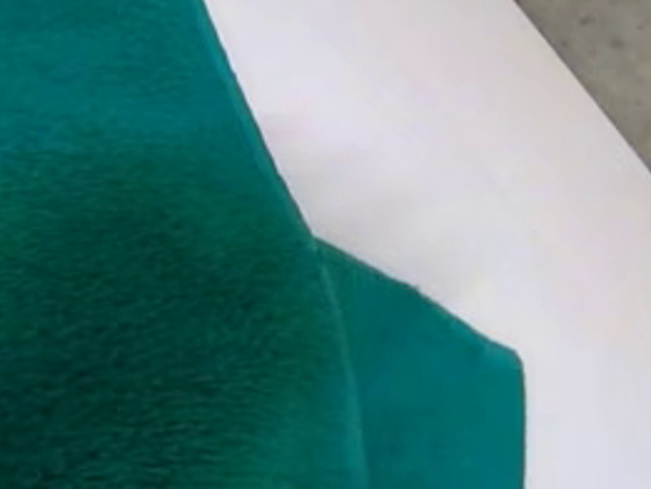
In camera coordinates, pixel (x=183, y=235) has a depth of 27.2cm.
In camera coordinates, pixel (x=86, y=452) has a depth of 21.9cm.
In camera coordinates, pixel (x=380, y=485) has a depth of 29.0cm.
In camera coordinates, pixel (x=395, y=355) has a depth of 31.9cm.
